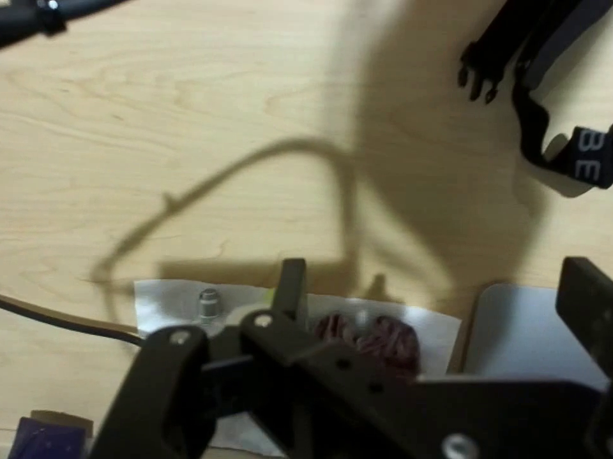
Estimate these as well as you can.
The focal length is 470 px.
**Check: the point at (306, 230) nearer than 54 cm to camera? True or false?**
True.

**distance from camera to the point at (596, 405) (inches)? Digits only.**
3.3

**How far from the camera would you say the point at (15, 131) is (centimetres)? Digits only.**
38.0

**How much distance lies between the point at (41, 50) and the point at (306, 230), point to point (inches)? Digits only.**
9.2

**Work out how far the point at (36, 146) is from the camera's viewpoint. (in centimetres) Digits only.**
38.3

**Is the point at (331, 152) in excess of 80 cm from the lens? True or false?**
False.

